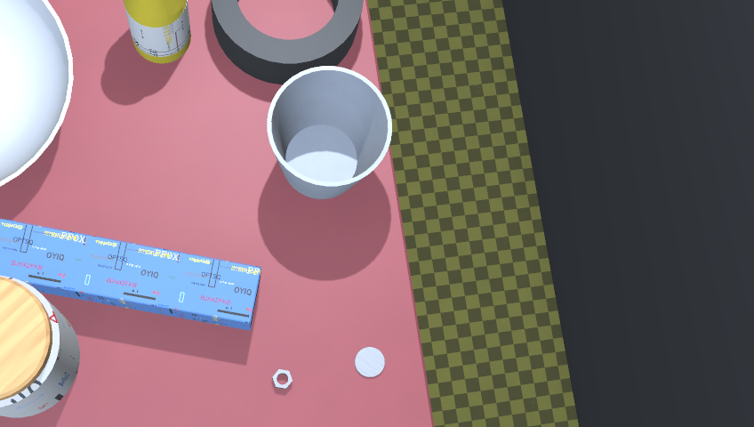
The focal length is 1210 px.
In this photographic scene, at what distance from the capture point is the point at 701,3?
108.3 centimetres

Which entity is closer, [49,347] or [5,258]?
[49,347]

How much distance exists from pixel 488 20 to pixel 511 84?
0.10 metres

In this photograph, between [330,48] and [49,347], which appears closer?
[49,347]

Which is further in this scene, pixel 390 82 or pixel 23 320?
pixel 390 82

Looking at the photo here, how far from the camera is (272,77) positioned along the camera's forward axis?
0.92m

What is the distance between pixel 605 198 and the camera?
140.7cm

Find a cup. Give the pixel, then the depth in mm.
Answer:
[328, 130], 920 mm

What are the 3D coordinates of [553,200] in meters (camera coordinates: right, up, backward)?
(0.235, 0.017, -1.616)

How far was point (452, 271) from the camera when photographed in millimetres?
1655

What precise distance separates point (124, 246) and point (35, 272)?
6.2 cm

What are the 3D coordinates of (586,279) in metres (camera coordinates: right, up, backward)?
(0.261, -0.083, -1.516)

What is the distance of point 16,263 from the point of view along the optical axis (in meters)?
0.84

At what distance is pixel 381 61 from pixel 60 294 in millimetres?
918

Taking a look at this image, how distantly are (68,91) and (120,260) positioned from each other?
12.5 centimetres

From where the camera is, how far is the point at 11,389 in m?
0.73

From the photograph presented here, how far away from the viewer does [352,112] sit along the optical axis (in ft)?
2.91

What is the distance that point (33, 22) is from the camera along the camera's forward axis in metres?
0.89
